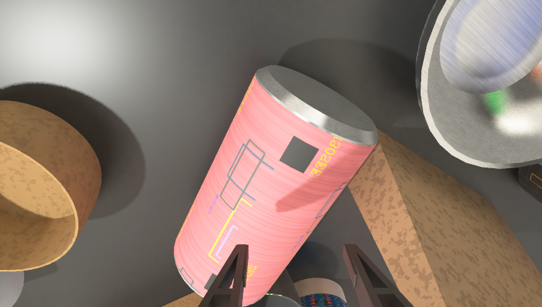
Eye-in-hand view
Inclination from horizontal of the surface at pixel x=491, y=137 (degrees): 58
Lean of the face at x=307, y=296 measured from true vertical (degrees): 1
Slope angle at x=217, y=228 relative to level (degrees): 40
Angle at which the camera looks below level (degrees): 59
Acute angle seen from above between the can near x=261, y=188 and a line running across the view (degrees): 63
